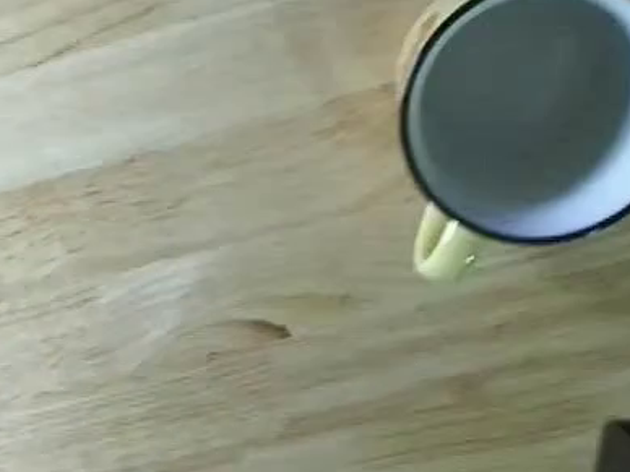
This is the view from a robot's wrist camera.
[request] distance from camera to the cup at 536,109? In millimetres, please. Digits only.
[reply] 529
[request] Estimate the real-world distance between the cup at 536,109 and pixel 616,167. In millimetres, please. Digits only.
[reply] 59
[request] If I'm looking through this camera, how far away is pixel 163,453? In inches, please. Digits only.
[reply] 22.7
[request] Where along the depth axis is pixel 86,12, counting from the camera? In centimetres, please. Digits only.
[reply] 51.2
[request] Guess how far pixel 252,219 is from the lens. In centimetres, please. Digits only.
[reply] 54.2
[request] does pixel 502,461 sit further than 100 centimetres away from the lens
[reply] no
